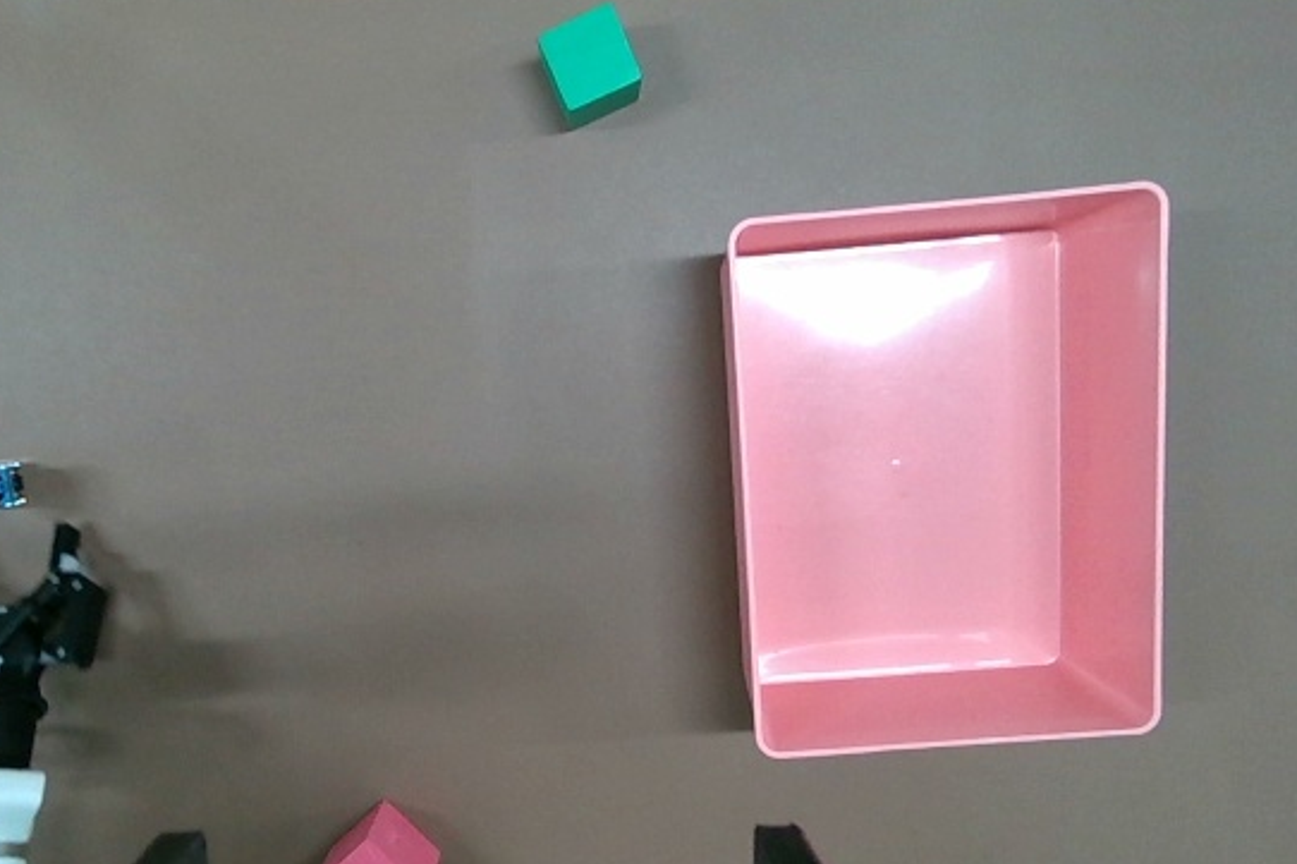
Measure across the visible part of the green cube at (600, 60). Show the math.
True size ≈ 5.0 cm
Edges: (552, 80), (630, 49)
Size in pixels = sqrt((630 - 552)^2 + (80 - 49)^2) = 84 px
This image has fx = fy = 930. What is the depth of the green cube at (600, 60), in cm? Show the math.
Distance = focal length * true size / size in pixels = 930 * 5.0 / 84 = 55.4 cm
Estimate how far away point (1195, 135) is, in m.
0.585
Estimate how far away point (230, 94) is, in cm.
61.1
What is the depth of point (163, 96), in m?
0.614
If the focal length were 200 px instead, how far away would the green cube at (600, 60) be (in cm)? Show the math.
Distance = focal length * true size / size in pixels = 200 * 5.0 / 84 = 11.9 cm
